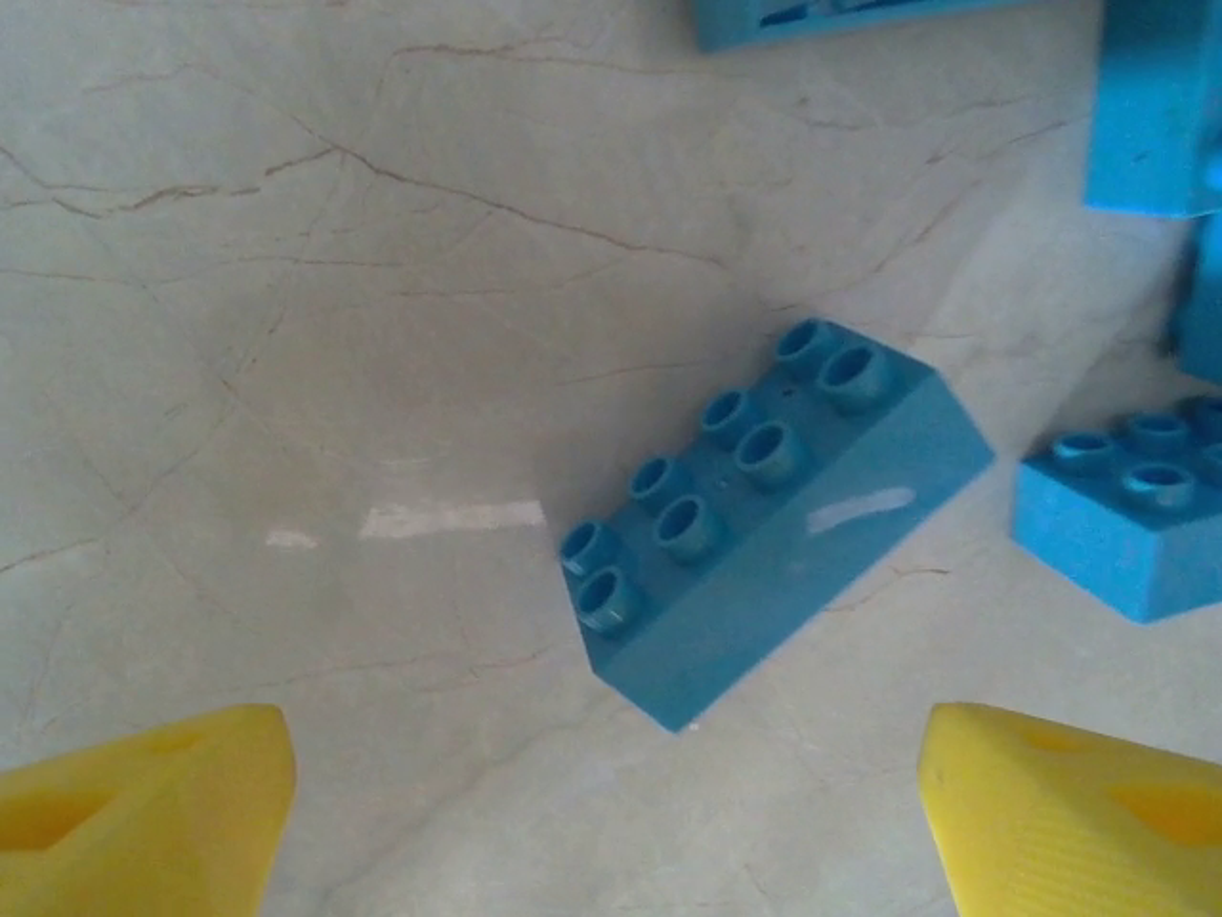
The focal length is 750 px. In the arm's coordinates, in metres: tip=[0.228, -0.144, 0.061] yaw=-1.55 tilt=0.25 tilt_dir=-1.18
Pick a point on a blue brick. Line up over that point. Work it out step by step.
Blue brick: pixel (1156, 167)
Where the gripper would land: (573, 652)
Error right in the image ≈ 0.094 m
Error up in the image ≈ 0.067 m
Image right, in the arm's axes = (cos(yaw), sin(yaw)) = (cos(-1.55), sin(-1.55)) = (0.021, -1.000)
Image up, in the arm's axes = (-sin(yaw), cos(yaw)) = (1.000, 0.021)
Move = error right × image right + error up × image up = 0.094 × (0.021, -1.000) + 0.067 × (1.000, 0.021) = (0.069, -0.093) m
Target = tip + move = (0.228, -0.144) + (0.069, -0.093) = (0.297, -0.237) m
Length of the move = √(0.069² + (-0.093)²) = 0.116 m
Lined up already (within 0.02 m)? 0.116 ≥ 0.02, so no
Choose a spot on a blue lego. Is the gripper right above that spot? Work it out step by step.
Blue lego: pixel (812, 467)
Where the gripper would land: (573, 652)
Error right in the image ≈ 0.033 m
Error up in the image ≈ 0.028 m
Image right, in the arm's axes = (cos(yaw), sin(yaw)) = (cos(-1.55), sin(-1.55)) = (0.021, -1.000)
Image up, in the arm's axes = (-sin(yaw), cos(yaw)) = (1.000, 0.021)
Move = error right × image right + error up × image up = 0.033 × (0.021, -1.000) + 0.028 × (1.000, 0.021) = (0.029, -0.032) m
Target = tip + move = (0.228, -0.144) + (0.029, -0.032) = (0.257, -0.176) m
Length of the move = √(0.029² + (-0.032)²) = 0.043 m
Lined up (within 0.02 m)? 0.043 ≥ 0.02, so no
